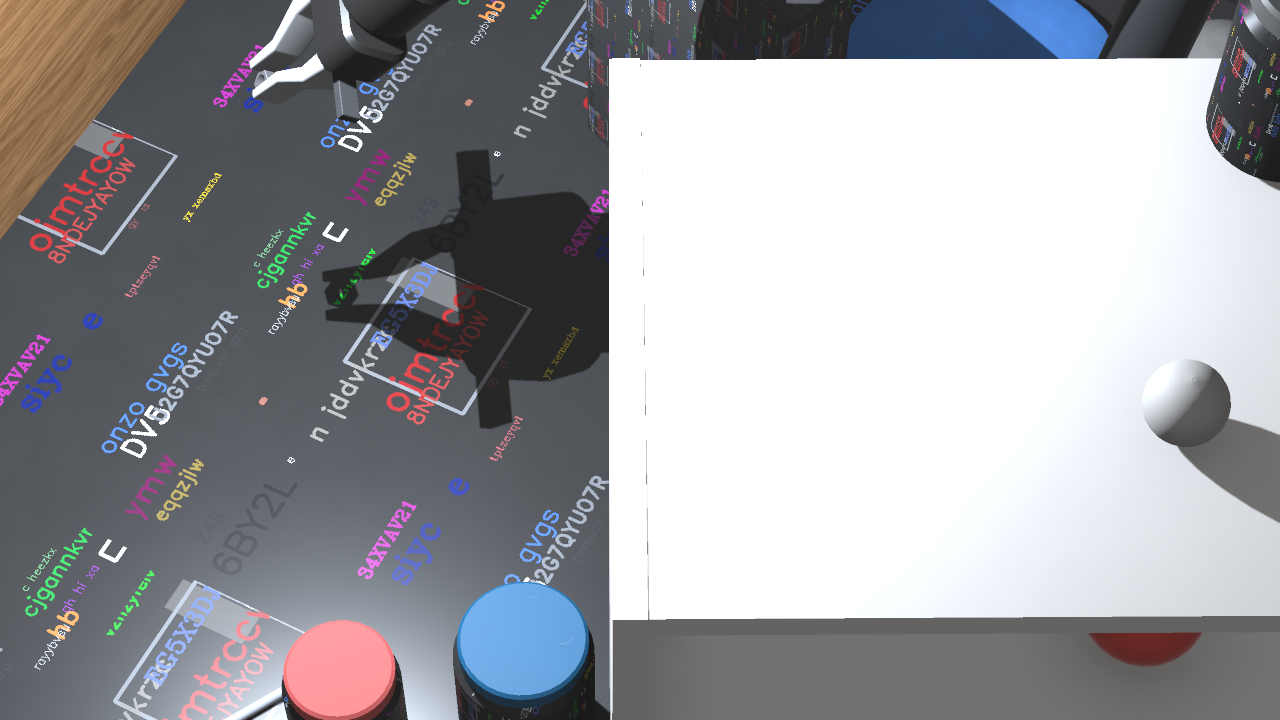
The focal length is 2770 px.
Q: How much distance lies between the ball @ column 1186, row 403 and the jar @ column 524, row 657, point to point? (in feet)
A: 1.7 ft.
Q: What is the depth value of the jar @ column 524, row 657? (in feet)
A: 5.3 ft.
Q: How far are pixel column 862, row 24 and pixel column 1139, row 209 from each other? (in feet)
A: 2.3 ft.
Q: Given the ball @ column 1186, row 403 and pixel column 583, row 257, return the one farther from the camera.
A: Pixel column 583, row 257.
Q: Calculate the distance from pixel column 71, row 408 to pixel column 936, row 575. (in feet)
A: 2.6 ft.
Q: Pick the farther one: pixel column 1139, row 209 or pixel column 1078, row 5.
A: Pixel column 1078, row 5.
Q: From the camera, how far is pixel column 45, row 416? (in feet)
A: 6.0 ft.
